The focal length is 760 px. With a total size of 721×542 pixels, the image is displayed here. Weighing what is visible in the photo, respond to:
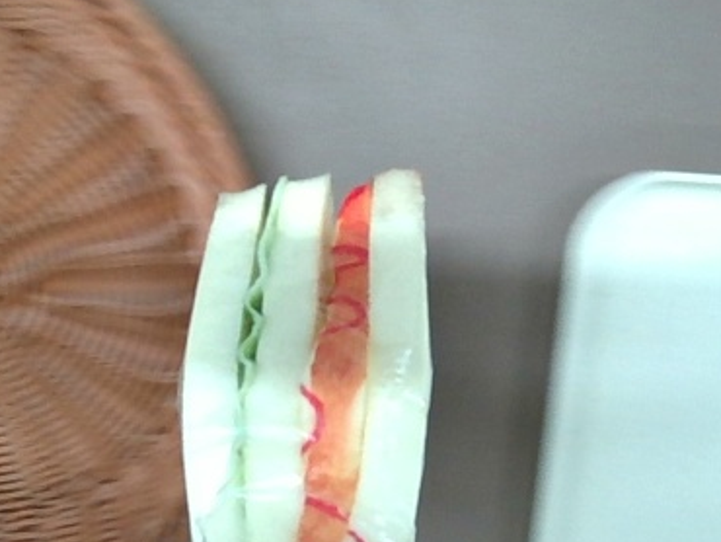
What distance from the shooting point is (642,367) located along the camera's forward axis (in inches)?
12.75

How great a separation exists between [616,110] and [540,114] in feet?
0.10

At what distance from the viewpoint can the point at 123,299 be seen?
322 millimetres

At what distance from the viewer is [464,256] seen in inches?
12.77

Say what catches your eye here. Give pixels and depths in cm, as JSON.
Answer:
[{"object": "sandwich", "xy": [308, 466], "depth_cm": 13.1}]

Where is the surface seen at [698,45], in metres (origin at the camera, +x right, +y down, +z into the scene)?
(0.132, -0.087, 0.306)

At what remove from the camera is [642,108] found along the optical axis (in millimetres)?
311

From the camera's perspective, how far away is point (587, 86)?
31.1 cm

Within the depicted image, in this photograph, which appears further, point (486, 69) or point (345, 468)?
point (486, 69)

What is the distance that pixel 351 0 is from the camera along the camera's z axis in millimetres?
312

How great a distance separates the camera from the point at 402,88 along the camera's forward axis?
0.32 m

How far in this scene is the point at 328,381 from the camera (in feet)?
0.46

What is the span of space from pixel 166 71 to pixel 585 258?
0.18 m

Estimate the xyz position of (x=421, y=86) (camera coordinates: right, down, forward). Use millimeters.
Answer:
(25, -73, 316)

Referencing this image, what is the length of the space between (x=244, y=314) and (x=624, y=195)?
0.694ft

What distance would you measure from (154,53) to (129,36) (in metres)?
0.01

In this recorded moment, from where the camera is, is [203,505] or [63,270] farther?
[63,270]
